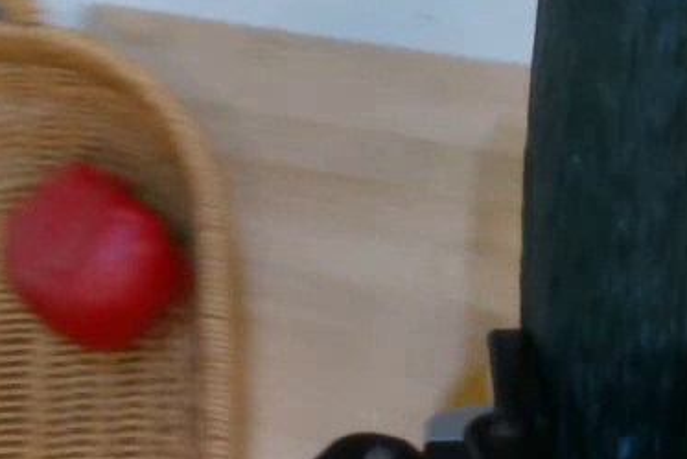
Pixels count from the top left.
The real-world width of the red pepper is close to 75 millimetres.
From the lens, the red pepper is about 444 millimetres away.
